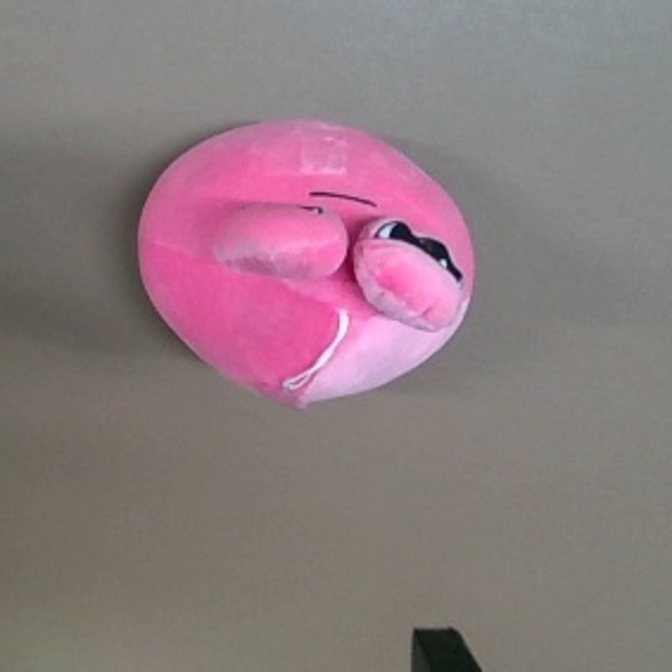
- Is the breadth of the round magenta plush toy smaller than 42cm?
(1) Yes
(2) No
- 1
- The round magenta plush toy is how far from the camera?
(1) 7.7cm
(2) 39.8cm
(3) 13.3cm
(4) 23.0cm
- 2
